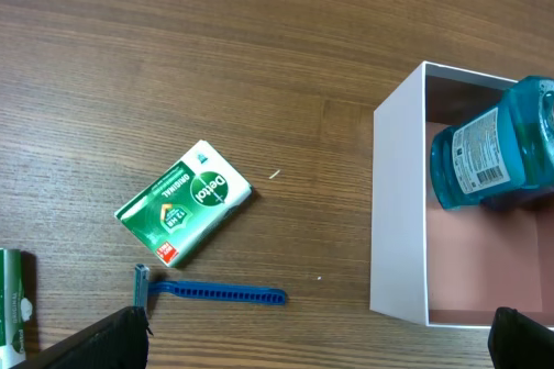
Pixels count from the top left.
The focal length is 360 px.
> Quick one: is the green soap carton at 177,210 under 3cm wide? (Y/N)
N
> What is the real-world size of the green soap carton at 177,210 at its longest? Tell me briefly.
8.5cm end to end.
> need distance the green soap carton at 177,210 to the blue mouthwash bottle at 501,154
Tell me briefly.
Estimated: 24.1cm.
> depth from camera for the green soap carton at 177,210
Tell me briefly.
Looks like 26.4cm.
